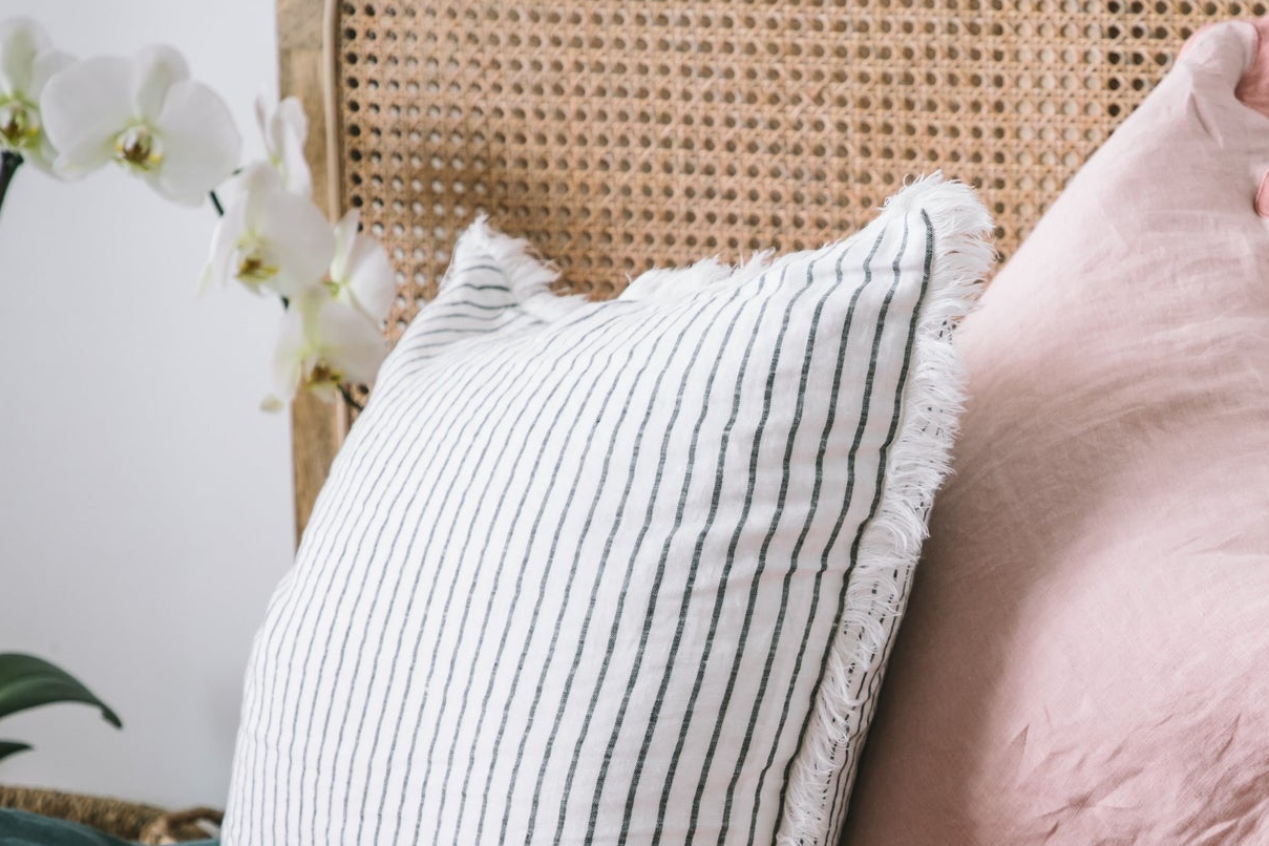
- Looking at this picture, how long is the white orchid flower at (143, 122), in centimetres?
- around 10.9 centimetres
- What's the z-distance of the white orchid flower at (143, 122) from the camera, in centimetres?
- around 114.0 centimetres
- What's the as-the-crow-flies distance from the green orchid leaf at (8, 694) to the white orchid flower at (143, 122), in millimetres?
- around 333 millimetres
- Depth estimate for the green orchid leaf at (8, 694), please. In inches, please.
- around 48.1 inches
